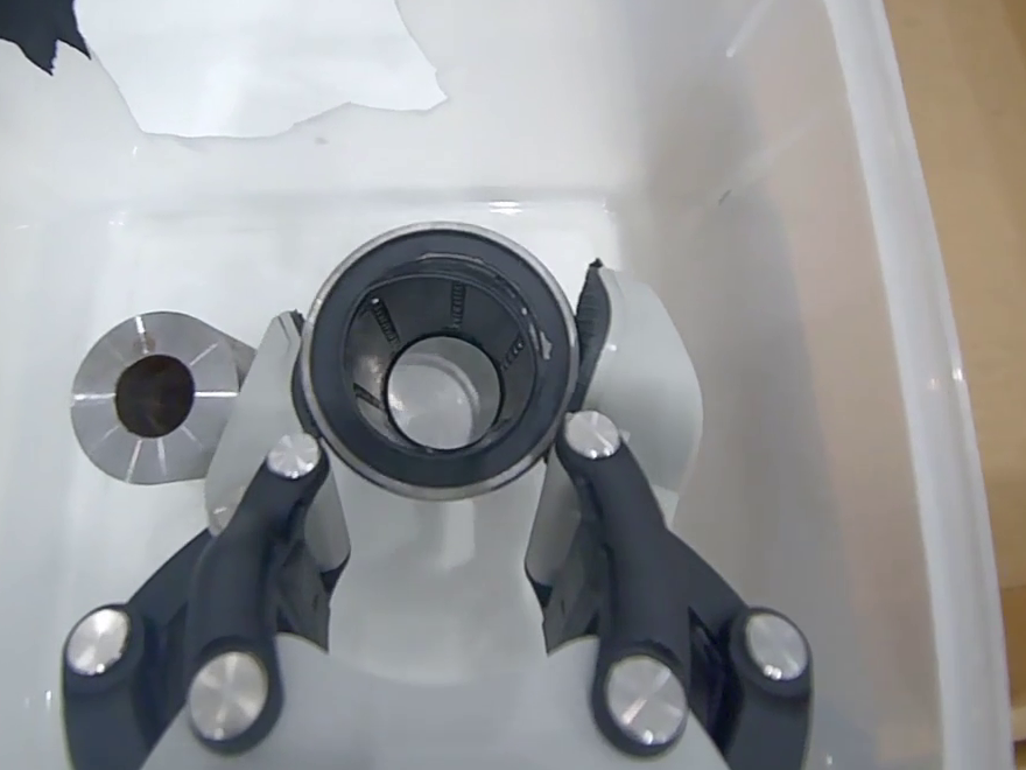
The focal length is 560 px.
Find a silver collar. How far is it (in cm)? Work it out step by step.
Pixel: (152, 394)
Edges: (118, 480), (185, 314)
Span in the image = √((185 − 118)² + (480 − 314)²) = 179 px
Real span ≈ 3.8 cm
Depth = focal length × real span ÷ span in the image = 560 × 3.8 ÷ 179 = 11.9 cm
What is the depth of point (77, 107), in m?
0.137
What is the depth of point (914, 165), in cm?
8.3
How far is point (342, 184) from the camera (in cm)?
17.9
